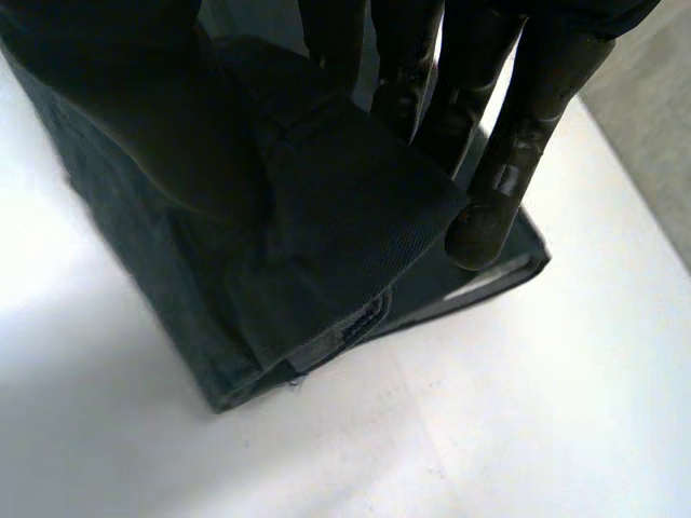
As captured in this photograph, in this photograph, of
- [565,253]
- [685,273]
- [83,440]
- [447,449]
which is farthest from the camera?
[685,273]

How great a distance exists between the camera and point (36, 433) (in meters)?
0.161

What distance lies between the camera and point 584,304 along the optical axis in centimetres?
39.3

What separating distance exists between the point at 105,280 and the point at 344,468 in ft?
0.479

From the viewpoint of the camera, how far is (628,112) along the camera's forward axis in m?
0.594

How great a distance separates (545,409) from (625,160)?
472mm

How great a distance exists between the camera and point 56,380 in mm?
170

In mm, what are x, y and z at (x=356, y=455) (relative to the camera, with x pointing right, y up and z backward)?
(8, -103, -217)

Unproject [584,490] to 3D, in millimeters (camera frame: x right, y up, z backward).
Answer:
(171, -166, -297)

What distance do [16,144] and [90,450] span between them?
0.144 metres

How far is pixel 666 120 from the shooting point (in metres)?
0.564

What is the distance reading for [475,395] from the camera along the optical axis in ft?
0.900

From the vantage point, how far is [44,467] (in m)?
0.159

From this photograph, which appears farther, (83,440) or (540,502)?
(540,502)

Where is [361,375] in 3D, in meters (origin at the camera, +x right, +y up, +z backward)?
(0.011, -0.067, -0.237)

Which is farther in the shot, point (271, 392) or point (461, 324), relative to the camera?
point (461, 324)

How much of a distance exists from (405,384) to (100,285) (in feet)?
0.556

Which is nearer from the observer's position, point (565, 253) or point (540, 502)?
point (540, 502)

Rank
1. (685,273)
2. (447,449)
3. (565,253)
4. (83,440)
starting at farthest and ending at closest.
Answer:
1. (685,273)
2. (565,253)
3. (447,449)
4. (83,440)

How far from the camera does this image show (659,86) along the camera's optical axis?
0.563 metres

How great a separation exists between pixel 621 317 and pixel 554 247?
10.5cm

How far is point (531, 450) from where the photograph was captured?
28.2cm
